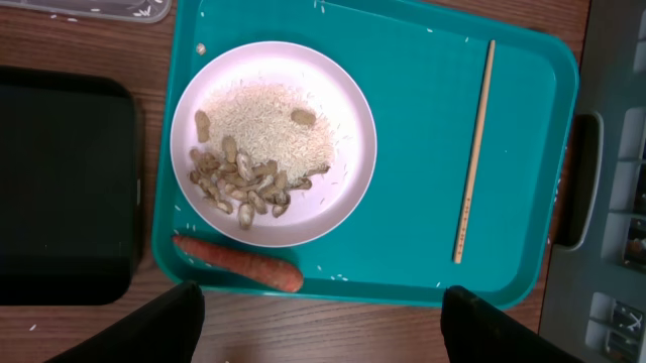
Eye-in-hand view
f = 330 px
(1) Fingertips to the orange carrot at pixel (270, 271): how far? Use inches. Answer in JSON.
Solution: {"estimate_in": 9}
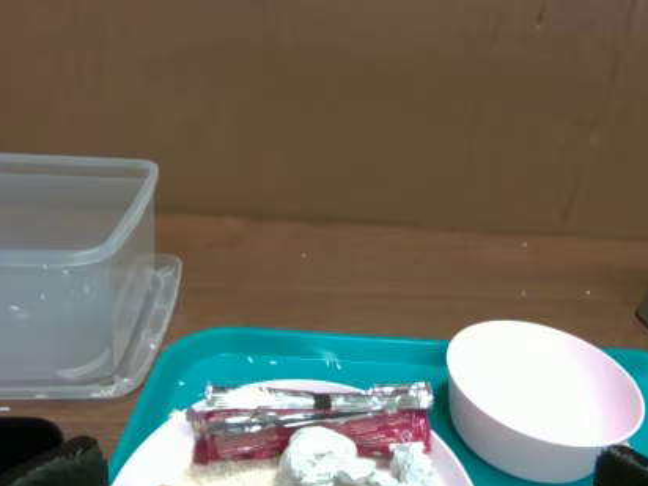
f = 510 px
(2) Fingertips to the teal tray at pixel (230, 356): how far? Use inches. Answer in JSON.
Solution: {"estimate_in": 12}
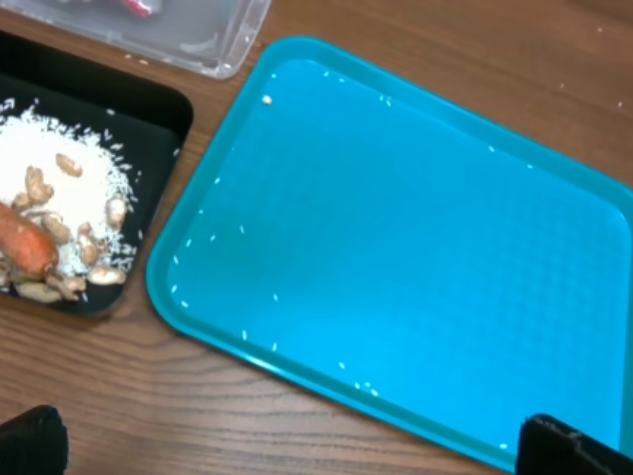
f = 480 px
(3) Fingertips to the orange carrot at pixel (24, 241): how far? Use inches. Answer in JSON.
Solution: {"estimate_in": 11}
